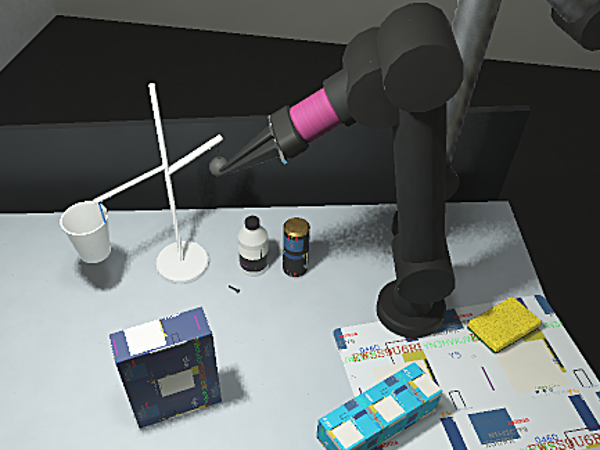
What's the distance from my viewpoint to the spot at pixel column 438, row 421, in millimeters? Use a full sentence. The spot at pixel column 438, row 421 lies at roughly 1103 mm from the camera.
Report the depth value at the spot at pixel column 417, row 234. Give it in millimeters. Use a full sentence. The camera is separated from the spot at pixel column 417, row 234 by 1059 mm.
What distance separates the bottle at pixel column 252, row 248 from the camera, in millimeters? Use a full sentence. Relative to the camera, the bottle at pixel column 252, row 248 sits at a depth of 1260 mm.
Figure out whether the box at pixel column 377, row 414 or the sponge at pixel column 503, row 324 is nearer the camera. Use a full sentence. In the comparison between the sponge at pixel column 503, row 324 and the box at pixel column 377, row 414, the closer to the camera is the box.
Find the depth of the spot at pixel column 413, row 366. Give it in millimeters. Use a full sentence. The depth of the spot at pixel column 413, row 366 is 1103 mm.
How far does the spot at pixel column 318, row 441 lie from the point of view of this shot, in millimeters? Use a full sentence. In camera coordinates, the spot at pixel column 318, row 441 has a depth of 1065 mm.
What's the z-distance of the spot at pixel column 297, row 229 from the camera, in millimeters? Use a full sentence. The spot at pixel column 297, row 229 lies at roughly 1240 mm from the camera.
